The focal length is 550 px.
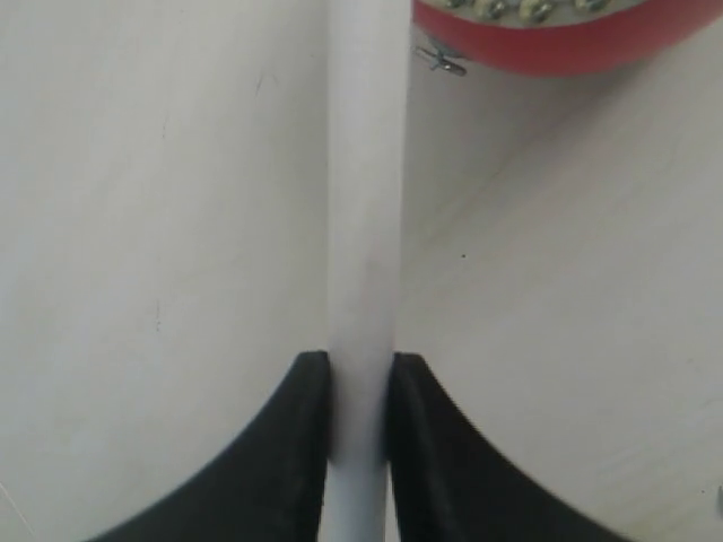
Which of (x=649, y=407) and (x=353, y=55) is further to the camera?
(x=649, y=407)

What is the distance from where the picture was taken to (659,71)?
21.5cm

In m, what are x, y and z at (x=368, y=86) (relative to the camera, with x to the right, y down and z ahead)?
(0.002, -0.025, 0.088)

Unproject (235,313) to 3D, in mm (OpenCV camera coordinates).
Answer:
(-73, 40, 327)

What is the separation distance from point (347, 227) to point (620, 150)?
0.172 m

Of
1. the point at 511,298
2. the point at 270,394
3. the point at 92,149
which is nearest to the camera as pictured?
the point at 511,298

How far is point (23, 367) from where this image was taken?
425 mm

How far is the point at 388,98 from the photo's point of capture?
3.51 inches

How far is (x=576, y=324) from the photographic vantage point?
0.245 metres

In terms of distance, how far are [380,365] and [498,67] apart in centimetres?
11.7

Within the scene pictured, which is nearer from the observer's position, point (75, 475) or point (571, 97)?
point (571, 97)

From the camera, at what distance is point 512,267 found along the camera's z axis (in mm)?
252

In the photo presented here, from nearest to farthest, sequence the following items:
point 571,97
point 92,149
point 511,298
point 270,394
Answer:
point 571,97
point 511,298
point 270,394
point 92,149

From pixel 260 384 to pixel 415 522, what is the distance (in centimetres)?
25.9

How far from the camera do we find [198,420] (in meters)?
0.356

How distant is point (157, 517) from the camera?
2.42 inches

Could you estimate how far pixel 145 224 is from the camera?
0.345m

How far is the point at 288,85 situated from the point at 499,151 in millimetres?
113

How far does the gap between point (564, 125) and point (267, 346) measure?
0.645ft

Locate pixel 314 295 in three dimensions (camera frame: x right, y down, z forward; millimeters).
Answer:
(-24, 27, 301)

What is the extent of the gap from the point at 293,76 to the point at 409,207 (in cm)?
9.0

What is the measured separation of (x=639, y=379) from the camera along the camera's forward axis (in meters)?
0.238

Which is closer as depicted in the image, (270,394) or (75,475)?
(270,394)
